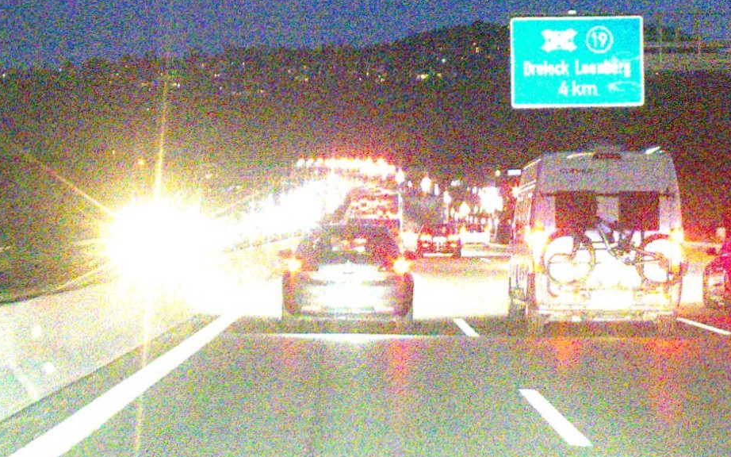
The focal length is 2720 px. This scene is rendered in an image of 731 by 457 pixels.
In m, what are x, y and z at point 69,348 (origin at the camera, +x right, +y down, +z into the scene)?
(-2.66, 1.07, 24.40)

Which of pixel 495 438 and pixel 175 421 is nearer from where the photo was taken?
pixel 495 438

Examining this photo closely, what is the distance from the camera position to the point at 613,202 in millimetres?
34784

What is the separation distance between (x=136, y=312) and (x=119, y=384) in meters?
5.91

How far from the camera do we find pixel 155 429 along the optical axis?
776 inches

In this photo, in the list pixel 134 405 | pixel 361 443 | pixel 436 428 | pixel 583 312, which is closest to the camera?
pixel 361 443

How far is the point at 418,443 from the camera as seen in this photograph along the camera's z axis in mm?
18946

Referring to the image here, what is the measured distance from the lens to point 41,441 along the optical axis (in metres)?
18.6

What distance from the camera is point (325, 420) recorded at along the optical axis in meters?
21.0

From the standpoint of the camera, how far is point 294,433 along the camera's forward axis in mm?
19823

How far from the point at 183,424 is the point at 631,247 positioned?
14.9m

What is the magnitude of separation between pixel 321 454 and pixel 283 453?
25 cm

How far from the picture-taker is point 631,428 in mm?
20550

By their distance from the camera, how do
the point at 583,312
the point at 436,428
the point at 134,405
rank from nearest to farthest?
the point at 436,428, the point at 134,405, the point at 583,312

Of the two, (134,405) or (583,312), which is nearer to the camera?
(134,405)

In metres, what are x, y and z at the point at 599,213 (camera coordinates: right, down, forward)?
(3.01, -0.19, 34.79)

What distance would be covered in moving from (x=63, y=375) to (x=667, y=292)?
43.7 ft

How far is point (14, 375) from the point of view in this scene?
20715 mm

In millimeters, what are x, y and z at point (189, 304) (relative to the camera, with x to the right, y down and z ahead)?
(-2492, 1071, 38608)

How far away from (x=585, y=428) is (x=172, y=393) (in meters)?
5.03

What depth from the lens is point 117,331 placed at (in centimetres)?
2858

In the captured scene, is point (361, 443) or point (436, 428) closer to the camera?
point (361, 443)

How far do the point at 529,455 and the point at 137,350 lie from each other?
1181 cm
